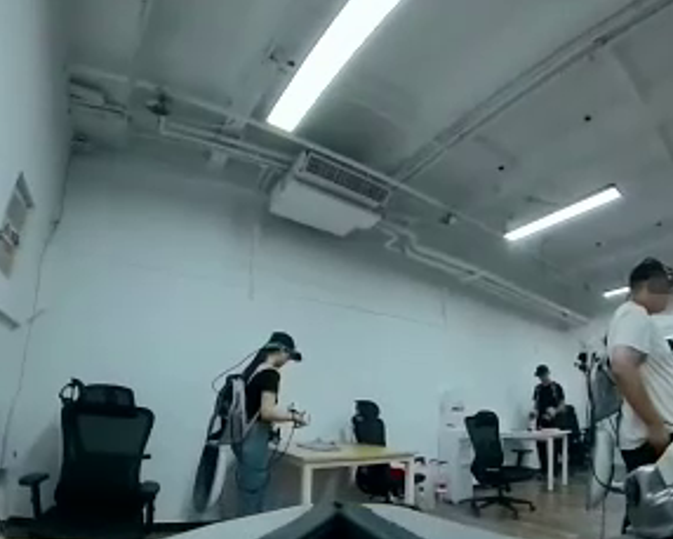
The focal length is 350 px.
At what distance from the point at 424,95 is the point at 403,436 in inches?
124.70

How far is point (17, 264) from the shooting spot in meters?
1.770

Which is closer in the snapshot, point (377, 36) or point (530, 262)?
point (377, 36)

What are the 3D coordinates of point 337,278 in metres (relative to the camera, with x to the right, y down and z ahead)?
(0.012, 0.090, 3.524)

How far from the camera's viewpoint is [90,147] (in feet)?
8.175

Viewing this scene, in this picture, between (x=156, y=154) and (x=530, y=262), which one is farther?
(x=530, y=262)

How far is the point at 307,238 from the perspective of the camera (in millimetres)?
3466

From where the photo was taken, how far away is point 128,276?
8.193 ft

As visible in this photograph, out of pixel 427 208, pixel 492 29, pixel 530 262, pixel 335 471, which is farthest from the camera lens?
pixel 530 262

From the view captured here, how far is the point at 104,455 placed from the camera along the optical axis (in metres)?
1.453

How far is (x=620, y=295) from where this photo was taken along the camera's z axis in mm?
5296

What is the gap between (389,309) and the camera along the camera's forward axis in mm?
3755

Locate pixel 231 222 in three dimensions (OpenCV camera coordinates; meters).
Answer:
(-0.922, -0.430, 3.090)

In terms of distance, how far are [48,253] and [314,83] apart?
86.60 inches

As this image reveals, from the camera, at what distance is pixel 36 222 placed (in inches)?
78.33

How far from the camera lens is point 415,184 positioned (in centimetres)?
382.4

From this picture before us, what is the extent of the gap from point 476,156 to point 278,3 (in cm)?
230.4

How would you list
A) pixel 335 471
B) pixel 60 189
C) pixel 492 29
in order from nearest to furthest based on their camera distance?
pixel 492 29
pixel 60 189
pixel 335 471

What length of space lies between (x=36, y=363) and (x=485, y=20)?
3723 mm

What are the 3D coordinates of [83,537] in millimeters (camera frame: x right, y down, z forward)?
(-999, 1007, 951)

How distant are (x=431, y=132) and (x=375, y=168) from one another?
67.0cm

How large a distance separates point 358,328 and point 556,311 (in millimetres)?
3789

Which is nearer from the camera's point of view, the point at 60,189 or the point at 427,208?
the point at 60,189
